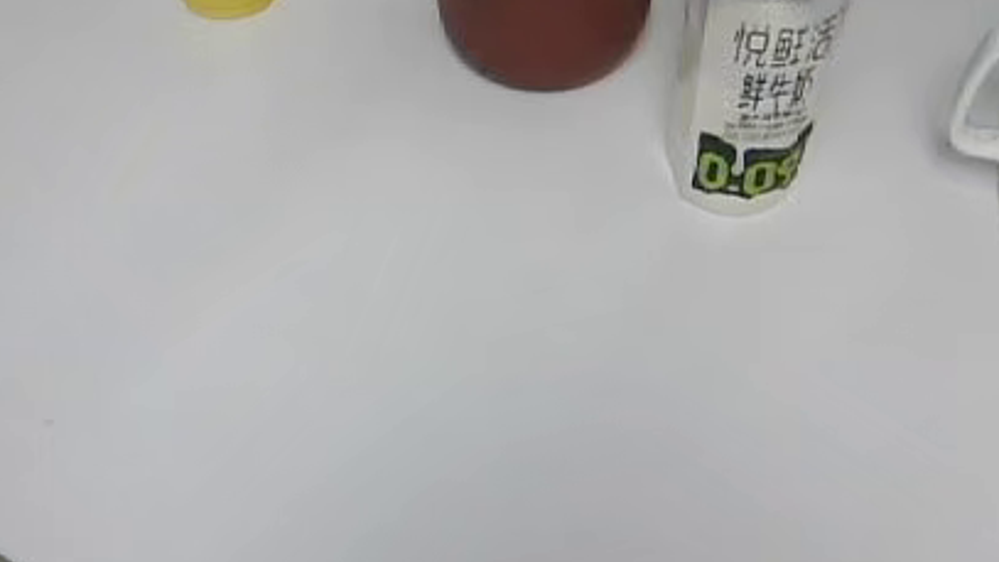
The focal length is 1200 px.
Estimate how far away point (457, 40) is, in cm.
49.8
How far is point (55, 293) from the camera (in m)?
0.443
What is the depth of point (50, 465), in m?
0.402
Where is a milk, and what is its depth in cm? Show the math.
Position in the image: (757, 69)
Opposite edges: (681, 36), (829, 58)
Size in pixels = √((829 - 681)² + (58 - 36)²) = 150 px
Real size ≈ 5.3 cm
Distance from the camera = focal length · real size / size in pixels = 1200 · 5.3 / 150 = 42.4 cm
